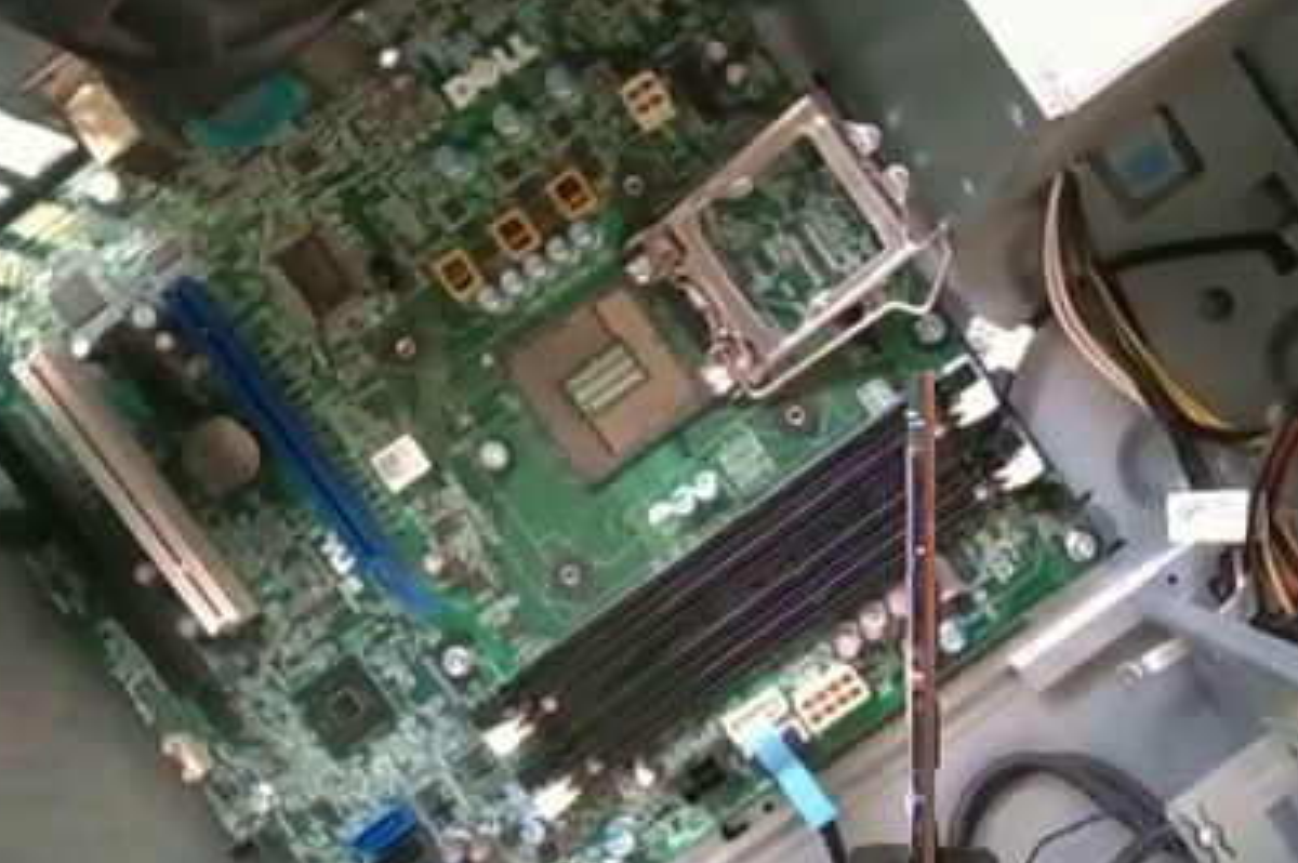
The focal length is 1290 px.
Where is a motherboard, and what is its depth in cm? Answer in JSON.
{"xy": [436, 436], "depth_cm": 34.6}
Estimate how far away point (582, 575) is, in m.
0.350
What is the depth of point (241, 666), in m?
0.347
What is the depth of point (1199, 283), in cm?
35.7
